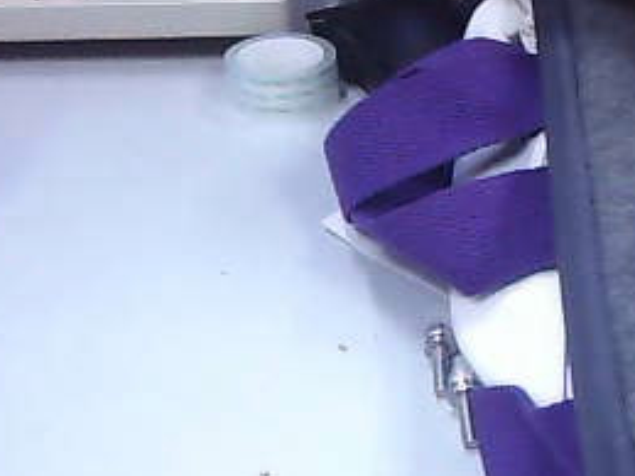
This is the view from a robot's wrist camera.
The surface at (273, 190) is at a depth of forty-two centimetres.
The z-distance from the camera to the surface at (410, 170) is thirty-five centimetres.
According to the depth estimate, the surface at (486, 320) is thirty-one centimetres from the camera.
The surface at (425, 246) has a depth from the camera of thirty-three centimetres.
